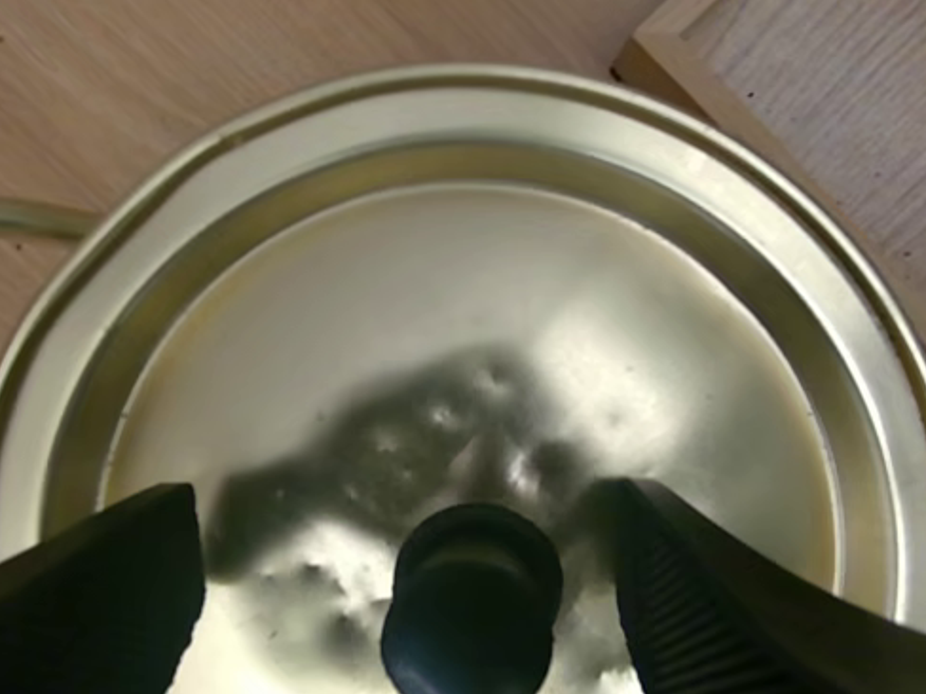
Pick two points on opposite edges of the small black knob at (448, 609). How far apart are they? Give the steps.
Real size ≈ 2.1 cm
Endpoints: (391, 600), (553, 628)
Apparent size = √((553 - 391)² + (628 - 600)²) = 164 px
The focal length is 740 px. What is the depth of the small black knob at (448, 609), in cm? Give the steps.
Depth = focal length × real size / apparent size = 740 × 2.1 / 164 = 9.5 cm
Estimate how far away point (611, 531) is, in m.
0.125
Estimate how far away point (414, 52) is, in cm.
19.9
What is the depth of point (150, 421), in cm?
12.9
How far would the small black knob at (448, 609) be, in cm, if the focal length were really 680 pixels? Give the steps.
Depth = focal length × real size / apparent size = 680 × 2.1 / 164 = 8.7 cm
